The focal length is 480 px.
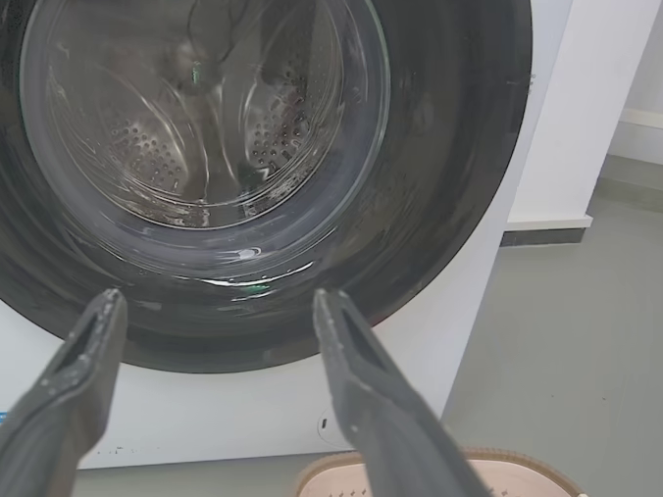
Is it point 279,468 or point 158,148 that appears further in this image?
point 279,468

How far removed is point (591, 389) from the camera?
895mm

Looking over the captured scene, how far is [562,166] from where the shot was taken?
4.240ft

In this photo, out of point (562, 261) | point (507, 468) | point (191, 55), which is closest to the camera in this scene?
point (191, 55)

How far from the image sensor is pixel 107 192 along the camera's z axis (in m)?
0.454

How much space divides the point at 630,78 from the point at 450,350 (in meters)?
0.917

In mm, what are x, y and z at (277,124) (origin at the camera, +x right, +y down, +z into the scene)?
(-53, -122, 480)

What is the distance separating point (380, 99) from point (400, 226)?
11.5 centimetres

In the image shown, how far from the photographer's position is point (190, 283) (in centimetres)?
47.0

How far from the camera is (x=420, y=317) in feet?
1.918

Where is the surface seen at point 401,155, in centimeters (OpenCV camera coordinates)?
(5.9, -8.1, 44.7)

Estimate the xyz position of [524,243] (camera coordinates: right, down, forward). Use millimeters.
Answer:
(493, -10, 1381)

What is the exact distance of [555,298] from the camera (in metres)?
1.157

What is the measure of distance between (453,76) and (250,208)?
0.222 m

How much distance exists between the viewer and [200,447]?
0.616 meters

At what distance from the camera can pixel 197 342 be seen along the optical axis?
0.478 m

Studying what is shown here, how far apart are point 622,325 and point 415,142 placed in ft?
2.793

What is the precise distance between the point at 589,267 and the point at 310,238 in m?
1.034

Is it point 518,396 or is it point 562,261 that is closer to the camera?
point 518,396

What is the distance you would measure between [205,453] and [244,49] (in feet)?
1.652

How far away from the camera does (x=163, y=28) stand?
16.06 inches

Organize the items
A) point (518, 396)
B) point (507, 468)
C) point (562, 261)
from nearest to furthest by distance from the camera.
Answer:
point (507, 468)
point (518, 396)
point (562, 261)
